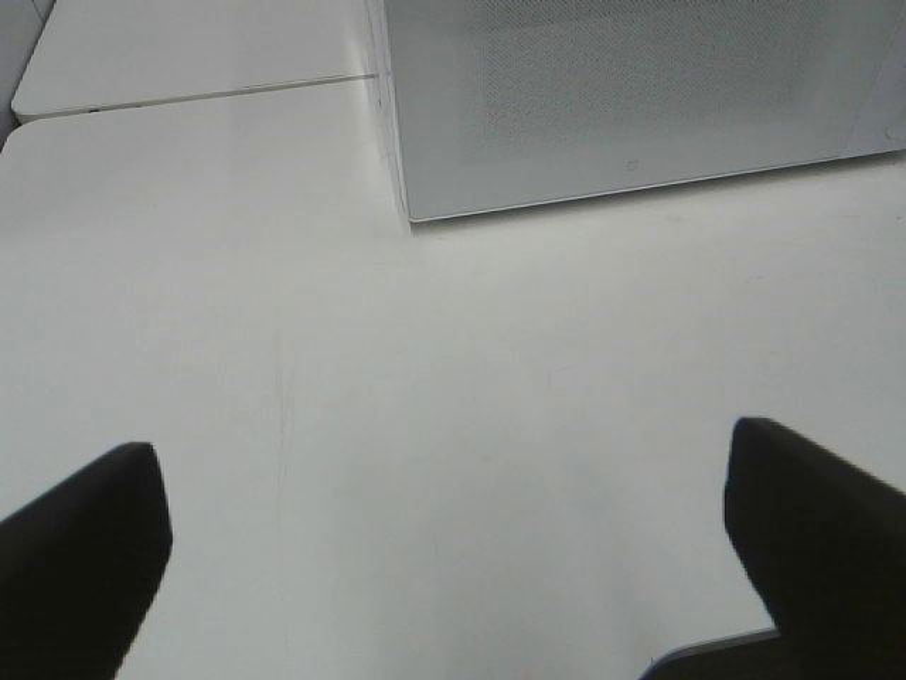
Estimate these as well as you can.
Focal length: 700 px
- Image-frame vertical shift to point the jaws at the microwave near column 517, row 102: up
- the microwave approach depth from fingertips (inches): 15
- the microwave lateral side vs the fingertips: right
